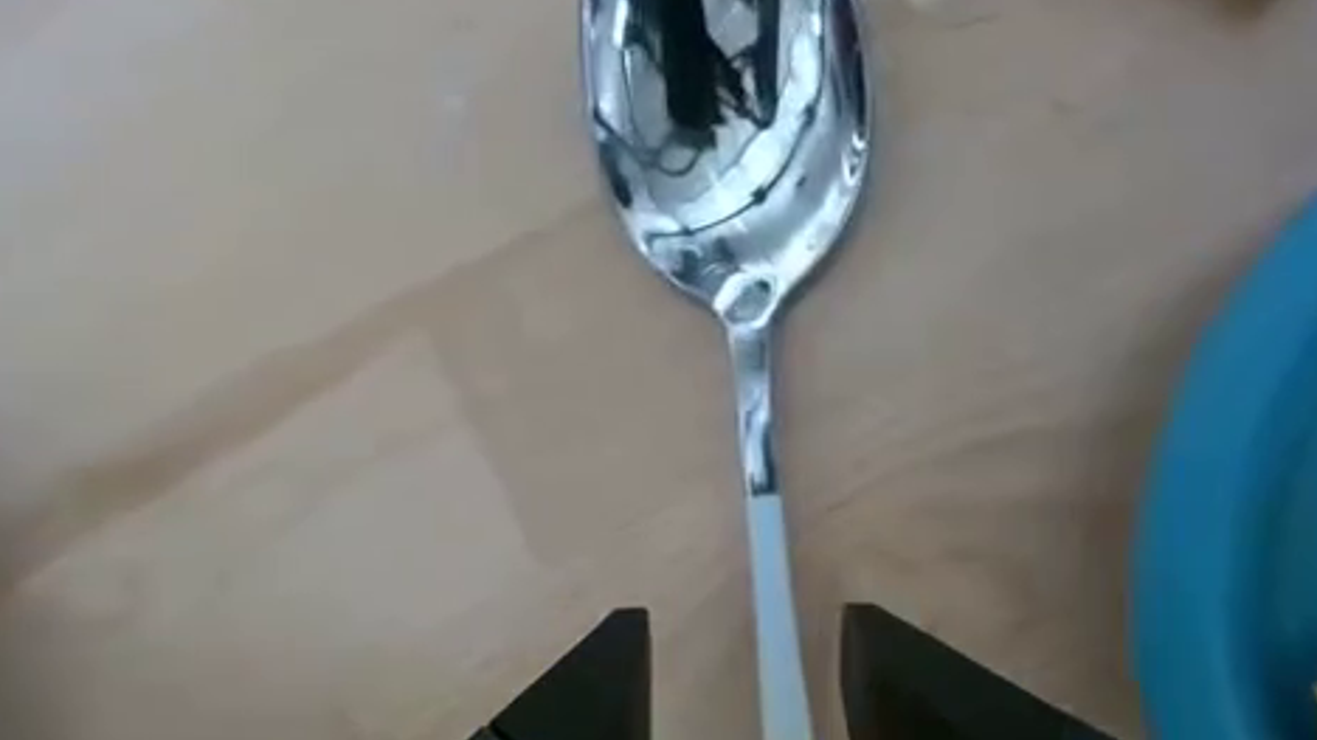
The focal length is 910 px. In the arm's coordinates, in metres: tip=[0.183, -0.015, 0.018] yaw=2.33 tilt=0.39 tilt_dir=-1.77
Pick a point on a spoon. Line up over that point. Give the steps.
Spoon: at (724, 116)
Spot straight below the gripper: (765, 597)
Error right in the picture ≈ -0.006 m
Error up in the picture ≈ 0.072 m
Picture right, in the arm's axes = (cos(yaw), sin(yaw)) = (cos(2.33), sin(2.33)) = (-0.688, 0.725)
Picture up, in the arm's axes = (-sin(yaw), cos(yaw)) = (-0.725, -0.688)
Move = error right × picture right + error up × picture up = -0.006 × (-0.688, 0.725) + 0.072 × (-0.725, -0.688) = (-0.048, -0.054) m
New position = tip + move = (0.183, -0.015) + (-0.048, -0.054) = (0.135, -0.069) m
Distance to move = √((-0.048)² + (-0.054)²) = 0.072 m
Lined up already (within 0.02 m)? 0.072 ≥ 0.02, so no
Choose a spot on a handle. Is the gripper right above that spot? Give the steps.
Handle: at (769, 595)
Spot straight below the gripper: (765, 597)
Error right in the picture ≈ 0.000 m
Error up in the picture ≈ 0.000 m
Picture right, in the arm's axes = (cos(yaw), sin(yaw)) = (cos(2.33), sin(2.33)) = (-0.688, 0.725)
Picture up, in the arm's axes = (-sin(yaw), cos(yaw)) = (-0.725, -0.688)
Move = error right × picture right + error up × picture up = 0.000 × (-0.688, 0.725) + 0.000 × (-0.725, -0.688) = (0.000, 0.000) m
New position = tip + move = (0.183, -0.015) + (0.000, 0.000) = (0.183, -0.015) m
Distance to move = √(0.000² + 0.000²) = 0.000 m
Lined up (within 0.02 m)? 0.000 < 0.02, so yes
